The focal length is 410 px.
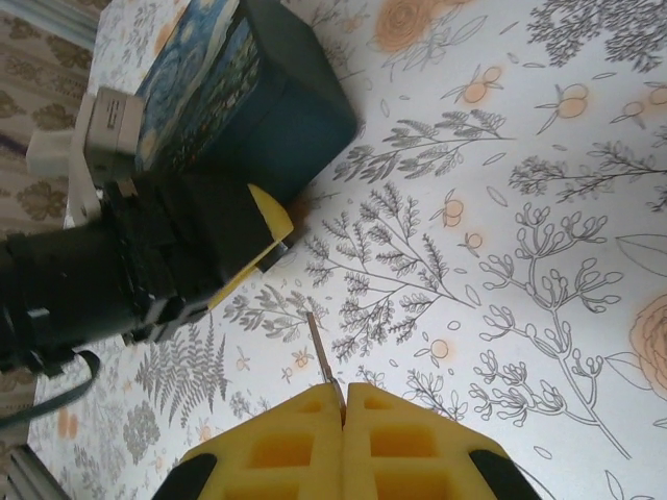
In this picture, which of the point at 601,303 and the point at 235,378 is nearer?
the point at 601,303

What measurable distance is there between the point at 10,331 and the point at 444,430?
0.167 metres

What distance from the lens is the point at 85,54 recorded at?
749mm

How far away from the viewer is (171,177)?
199 millimetres

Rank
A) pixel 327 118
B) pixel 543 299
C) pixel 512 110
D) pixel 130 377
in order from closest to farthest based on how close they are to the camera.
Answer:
pixel 543 299 → pixel 512 110 → pixel 327 118 → pixel 130 377

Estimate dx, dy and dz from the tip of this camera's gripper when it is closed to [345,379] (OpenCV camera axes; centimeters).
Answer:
(0.4, 3.9, 13.9)

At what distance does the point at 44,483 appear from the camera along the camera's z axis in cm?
53.2

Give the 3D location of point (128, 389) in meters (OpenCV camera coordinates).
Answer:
(-0.212, 0.142, 0.411)

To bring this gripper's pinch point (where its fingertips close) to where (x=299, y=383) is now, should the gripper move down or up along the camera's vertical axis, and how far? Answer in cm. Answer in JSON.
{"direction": "down", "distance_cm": 4.9}

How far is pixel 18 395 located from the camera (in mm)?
660

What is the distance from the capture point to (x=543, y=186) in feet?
0.580

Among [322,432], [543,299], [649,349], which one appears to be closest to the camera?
[322,432]

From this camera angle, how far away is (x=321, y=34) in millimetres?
291

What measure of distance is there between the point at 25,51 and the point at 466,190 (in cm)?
82.0

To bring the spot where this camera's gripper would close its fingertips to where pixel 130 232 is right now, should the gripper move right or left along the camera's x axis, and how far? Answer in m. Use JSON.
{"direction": "left", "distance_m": 0.088}

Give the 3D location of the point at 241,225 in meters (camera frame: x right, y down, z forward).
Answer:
(-0.048, -0.012, 0.205)

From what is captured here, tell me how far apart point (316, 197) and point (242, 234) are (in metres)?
0.080

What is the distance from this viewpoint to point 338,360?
0.780 feet

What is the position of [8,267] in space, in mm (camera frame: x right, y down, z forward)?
(-127, 7, 156)

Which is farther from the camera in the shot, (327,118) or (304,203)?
(304,203)

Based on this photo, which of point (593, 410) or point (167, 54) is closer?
point (593, 410)

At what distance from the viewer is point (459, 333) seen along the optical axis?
193 mm

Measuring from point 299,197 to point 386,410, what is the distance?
218mm

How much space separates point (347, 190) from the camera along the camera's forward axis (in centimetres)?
25.2

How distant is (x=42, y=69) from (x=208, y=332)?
666mm

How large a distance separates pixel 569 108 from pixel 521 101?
22mm

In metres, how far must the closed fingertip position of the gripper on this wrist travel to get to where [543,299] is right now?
0.116
